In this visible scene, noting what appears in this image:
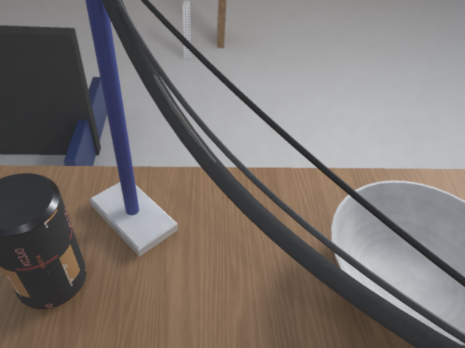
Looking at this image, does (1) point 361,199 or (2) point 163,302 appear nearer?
(1) point 361,199

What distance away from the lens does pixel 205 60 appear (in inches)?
9.13

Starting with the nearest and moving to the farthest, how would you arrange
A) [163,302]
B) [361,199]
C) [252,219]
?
[361,199] < [252,219] < [163,302]

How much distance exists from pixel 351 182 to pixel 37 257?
0.376 m

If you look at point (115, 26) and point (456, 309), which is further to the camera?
point (456, 309)

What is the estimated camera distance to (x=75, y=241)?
0.371 metres

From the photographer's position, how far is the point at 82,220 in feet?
1.508

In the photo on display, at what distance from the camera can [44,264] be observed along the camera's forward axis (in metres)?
0.337

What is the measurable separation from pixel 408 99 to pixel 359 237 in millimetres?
2166

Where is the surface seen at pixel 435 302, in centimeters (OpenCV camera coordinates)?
(20.5, 13.0, 41.1)

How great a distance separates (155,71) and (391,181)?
0.297m

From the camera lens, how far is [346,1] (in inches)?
131.05

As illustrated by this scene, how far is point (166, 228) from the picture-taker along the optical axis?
44.2 centimetres

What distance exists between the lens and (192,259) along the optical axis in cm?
43.3

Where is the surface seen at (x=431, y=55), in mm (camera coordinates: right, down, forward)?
(1350, -807, 2765)

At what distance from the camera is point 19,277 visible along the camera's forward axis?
1.114 feet

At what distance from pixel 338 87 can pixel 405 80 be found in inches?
18.07
